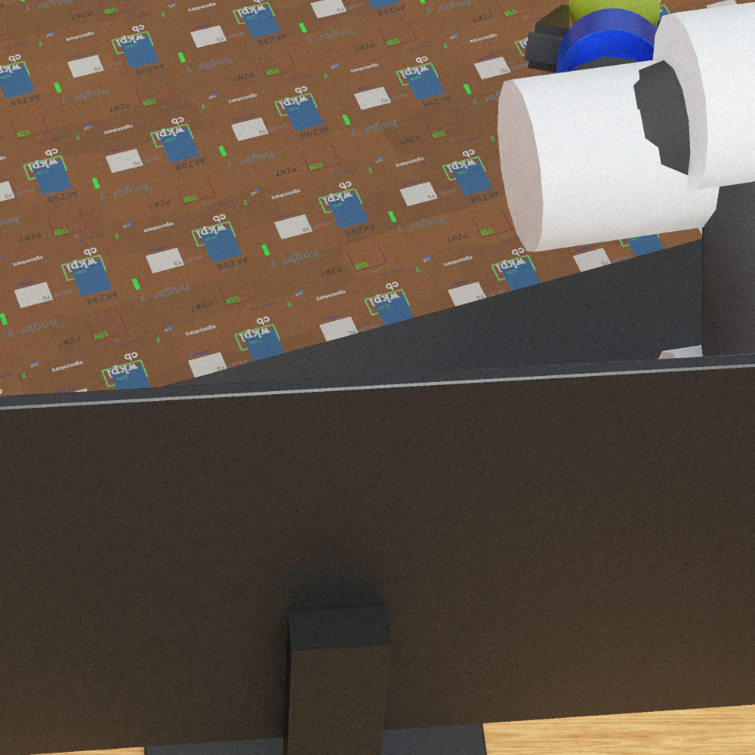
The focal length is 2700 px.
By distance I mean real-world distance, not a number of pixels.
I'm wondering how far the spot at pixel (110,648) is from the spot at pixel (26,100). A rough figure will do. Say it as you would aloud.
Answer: One hundred eighty-one centimetres.
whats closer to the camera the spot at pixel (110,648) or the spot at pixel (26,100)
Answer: The spot at pixel (110,648).
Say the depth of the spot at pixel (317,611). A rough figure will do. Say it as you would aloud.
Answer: One hundred forty-nine centimetres.
